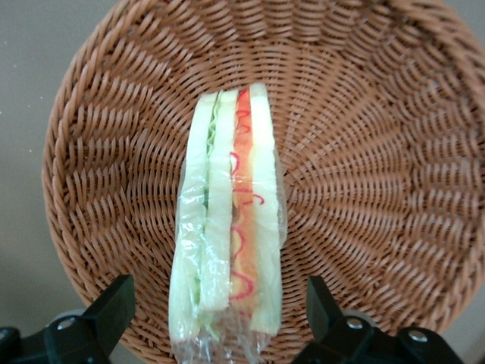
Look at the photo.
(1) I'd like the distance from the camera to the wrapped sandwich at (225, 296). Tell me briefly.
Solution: 12.4 centimetres from the camera.
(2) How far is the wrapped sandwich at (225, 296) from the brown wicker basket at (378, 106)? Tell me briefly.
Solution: It comes to 17.2 centimetres.
